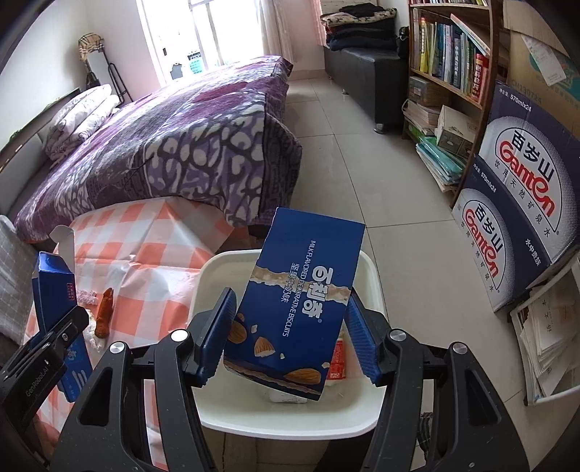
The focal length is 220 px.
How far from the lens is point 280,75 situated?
0.696 metres

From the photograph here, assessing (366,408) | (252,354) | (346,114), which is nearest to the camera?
(252,354)

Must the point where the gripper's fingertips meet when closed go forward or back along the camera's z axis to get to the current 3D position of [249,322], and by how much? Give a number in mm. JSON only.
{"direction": "back", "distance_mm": 22}

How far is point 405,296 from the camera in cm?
48.0

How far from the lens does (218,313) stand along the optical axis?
9.1cm

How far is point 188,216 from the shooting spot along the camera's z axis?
17.47 inches

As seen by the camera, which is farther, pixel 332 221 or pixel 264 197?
pixel 264 197

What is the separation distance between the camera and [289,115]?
1213mm

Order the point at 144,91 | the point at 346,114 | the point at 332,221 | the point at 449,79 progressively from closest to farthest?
the point at 332,221 < the point at 449,79 < the point at 346,114 < the point at 144,91

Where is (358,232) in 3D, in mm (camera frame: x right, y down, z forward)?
(38, -3, 122)

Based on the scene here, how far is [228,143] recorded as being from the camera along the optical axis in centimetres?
38.3

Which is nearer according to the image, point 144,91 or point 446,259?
point 446,259

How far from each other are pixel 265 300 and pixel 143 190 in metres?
0.489

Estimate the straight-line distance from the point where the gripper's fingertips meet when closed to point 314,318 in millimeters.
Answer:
28

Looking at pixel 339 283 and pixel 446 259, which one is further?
pixel 446 259

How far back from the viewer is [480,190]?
429 millimetres

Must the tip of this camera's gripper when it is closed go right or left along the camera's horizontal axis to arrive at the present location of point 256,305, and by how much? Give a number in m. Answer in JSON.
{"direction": "left", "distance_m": 0.019}

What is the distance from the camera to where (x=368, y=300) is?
244mm

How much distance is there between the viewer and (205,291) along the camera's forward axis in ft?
0.903

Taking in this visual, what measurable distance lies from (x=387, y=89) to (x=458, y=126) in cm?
39.3

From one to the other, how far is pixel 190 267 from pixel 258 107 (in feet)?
1.153

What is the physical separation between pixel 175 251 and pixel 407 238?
1.894 ft

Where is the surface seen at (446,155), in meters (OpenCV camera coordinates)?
(0.507, -0.266, 0.561)

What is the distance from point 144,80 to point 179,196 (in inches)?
98.66

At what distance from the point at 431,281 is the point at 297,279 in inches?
20.73

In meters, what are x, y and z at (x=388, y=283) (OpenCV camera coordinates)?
(0.243, 0.113, 0.508)

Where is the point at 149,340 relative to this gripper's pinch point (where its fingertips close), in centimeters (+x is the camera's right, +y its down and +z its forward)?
(-17.8, 9.3, 9.0)
